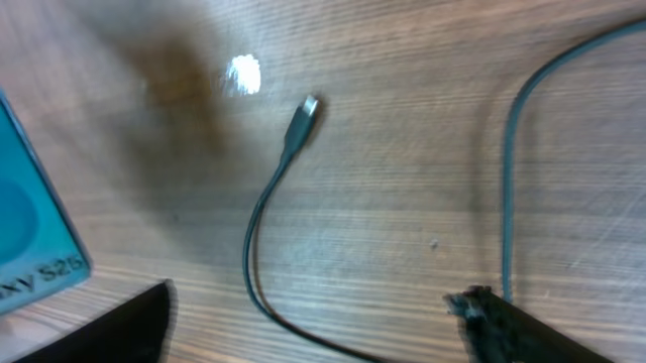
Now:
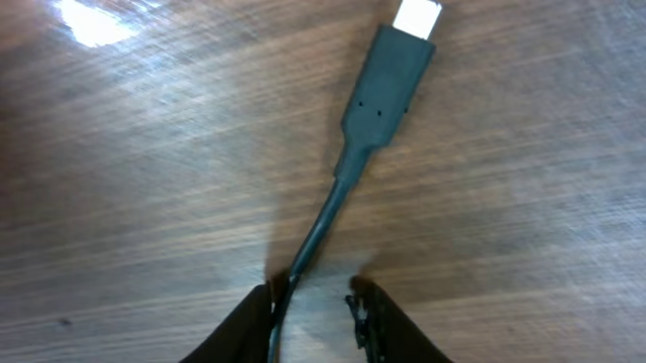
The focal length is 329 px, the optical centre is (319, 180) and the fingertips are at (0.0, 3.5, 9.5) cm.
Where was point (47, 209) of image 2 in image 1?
[182, 158]
